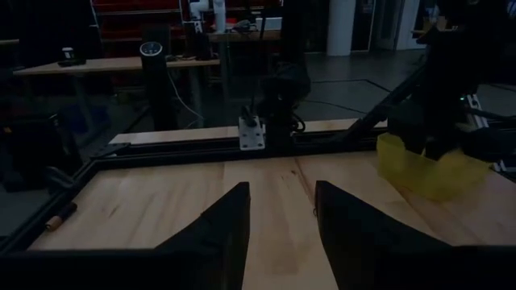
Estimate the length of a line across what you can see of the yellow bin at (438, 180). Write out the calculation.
True size ≈ 15.9 cm
Edges: (379, 159), (478, 182)
Size in the image = √((478 - 379)² + (182 - 159)²) = 102 px
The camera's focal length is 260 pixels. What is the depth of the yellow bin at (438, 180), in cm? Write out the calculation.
Depth = focal length · true size / size in the image = 260 · 15.9 / 102 = 40.5 cm
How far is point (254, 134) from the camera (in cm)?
55.4
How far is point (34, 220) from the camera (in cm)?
35.4
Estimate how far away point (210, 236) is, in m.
0.061
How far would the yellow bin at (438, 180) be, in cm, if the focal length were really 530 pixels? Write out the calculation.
Depth = focal length · true size / size in the image = 530 · 15.9 / 102 = 82.6 cm
